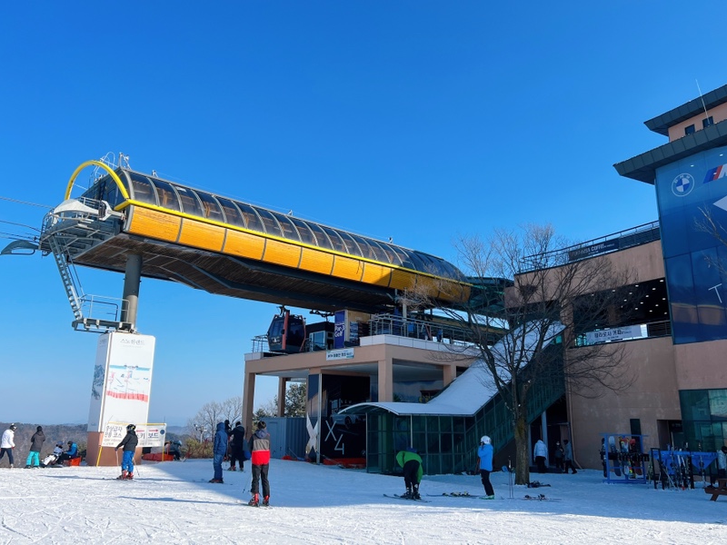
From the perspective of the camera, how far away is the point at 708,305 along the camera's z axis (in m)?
22.4

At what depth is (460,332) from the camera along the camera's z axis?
3306 centimetres

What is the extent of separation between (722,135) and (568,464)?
14.9 m

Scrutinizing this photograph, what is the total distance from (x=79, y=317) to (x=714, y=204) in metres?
25.1

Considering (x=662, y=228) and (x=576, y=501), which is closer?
(x=576, y=501)

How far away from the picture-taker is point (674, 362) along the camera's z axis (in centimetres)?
2469

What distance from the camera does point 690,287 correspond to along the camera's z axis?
75.8 feet

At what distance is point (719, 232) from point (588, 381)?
28.5 ft

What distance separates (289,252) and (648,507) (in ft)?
60.7

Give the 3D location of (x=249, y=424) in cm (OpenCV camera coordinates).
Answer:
(-597, 796, 3122)

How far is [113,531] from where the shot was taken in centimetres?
877

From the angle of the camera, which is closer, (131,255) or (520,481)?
(520,481)

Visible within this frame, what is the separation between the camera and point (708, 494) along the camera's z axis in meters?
17.8

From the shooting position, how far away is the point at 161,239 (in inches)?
944

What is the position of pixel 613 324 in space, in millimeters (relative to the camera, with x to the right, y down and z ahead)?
(11650, 2436, 27987)

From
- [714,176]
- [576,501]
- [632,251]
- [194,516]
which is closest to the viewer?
[194,516]

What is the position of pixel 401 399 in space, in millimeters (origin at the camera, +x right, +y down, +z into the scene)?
(1910, 6445, 30428)

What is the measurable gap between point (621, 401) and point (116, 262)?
929 inches

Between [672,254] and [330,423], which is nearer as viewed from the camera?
[672,254]

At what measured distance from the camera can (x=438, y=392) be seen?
29.4m

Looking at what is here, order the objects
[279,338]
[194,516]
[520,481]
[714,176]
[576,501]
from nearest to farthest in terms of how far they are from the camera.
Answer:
[194,516] → [576,501] → [520,481] → [714,176] → [279,338]

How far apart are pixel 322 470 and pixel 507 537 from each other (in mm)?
15089

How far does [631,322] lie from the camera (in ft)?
104
